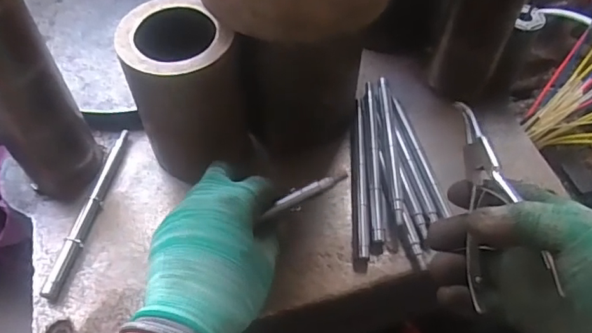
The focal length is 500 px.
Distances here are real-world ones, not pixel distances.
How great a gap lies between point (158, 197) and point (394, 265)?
0.211 m

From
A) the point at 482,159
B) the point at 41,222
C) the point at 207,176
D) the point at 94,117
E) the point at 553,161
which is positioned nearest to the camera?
the point at 482,159

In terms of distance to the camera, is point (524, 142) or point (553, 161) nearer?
point (524, 142)

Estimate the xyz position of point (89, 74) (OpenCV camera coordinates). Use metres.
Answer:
(-0.206, -0.093, 0.505)

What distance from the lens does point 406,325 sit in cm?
72.0

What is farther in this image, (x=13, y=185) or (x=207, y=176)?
(x=13, y=185)

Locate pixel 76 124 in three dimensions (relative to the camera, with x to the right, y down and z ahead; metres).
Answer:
(-0.183, -0.035, 0.421)

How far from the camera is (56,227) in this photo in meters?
0.431

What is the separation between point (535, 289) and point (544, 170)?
7.26 inches

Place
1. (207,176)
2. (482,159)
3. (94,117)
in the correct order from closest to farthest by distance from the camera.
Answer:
1. (482,159)
2. (207,176)
3. (94,117)

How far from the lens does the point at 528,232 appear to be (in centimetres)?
28.7

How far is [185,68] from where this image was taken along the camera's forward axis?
35.5cm

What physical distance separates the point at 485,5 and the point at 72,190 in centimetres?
40.1

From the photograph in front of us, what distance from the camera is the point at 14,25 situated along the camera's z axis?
33.2cm

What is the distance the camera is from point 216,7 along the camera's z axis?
347mm

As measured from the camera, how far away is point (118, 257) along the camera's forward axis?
0.412 m

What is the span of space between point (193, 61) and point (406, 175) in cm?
21.3

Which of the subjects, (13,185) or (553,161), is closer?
(13,185)

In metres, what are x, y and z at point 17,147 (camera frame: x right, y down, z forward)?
(-0.220, -0.015, 0.399)

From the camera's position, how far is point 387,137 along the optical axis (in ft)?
1.523

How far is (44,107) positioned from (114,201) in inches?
3.91

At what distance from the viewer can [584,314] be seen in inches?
10.63

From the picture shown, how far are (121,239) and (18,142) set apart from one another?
0.362 ft
